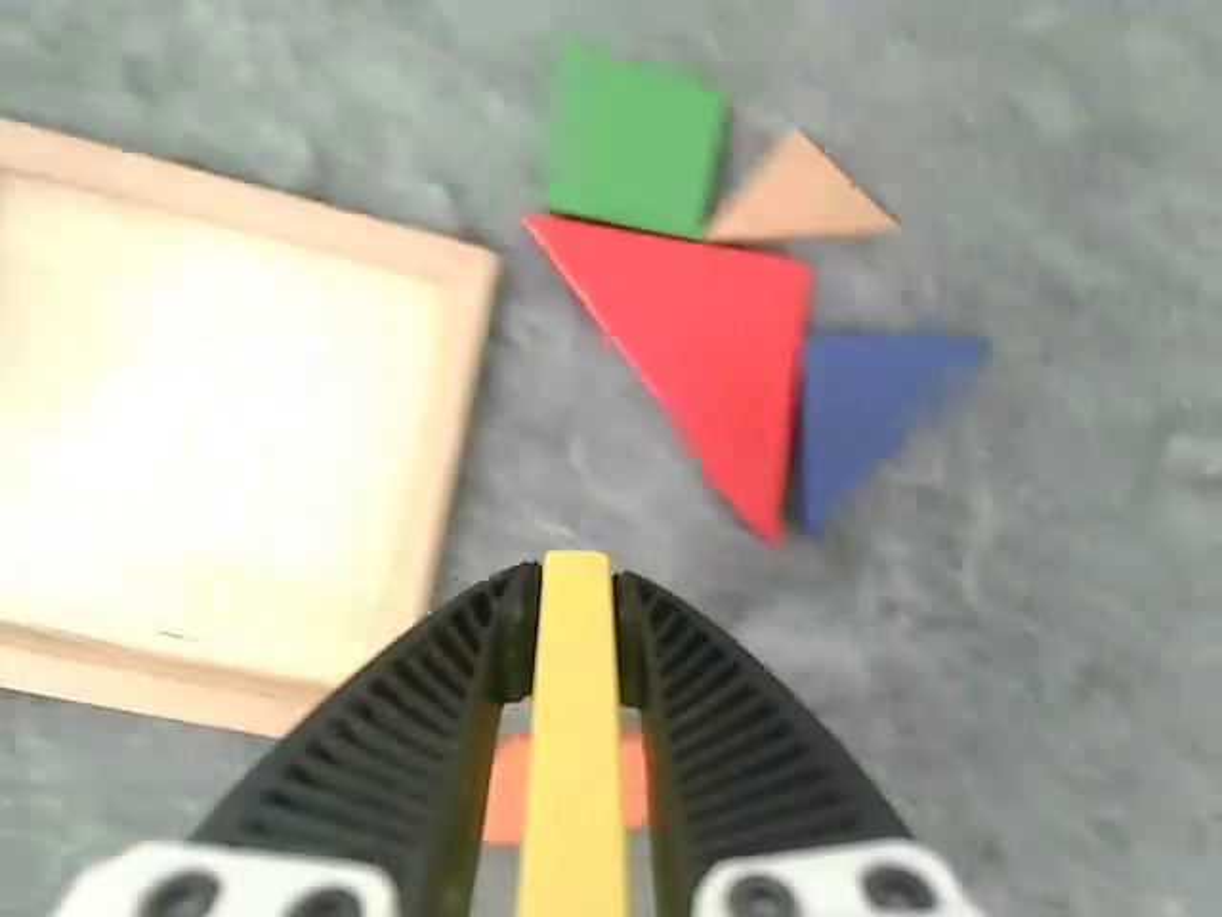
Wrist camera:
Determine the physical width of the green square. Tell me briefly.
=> Looks like 4.0cm.
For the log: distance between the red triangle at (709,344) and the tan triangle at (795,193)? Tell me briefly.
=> 4.2cm
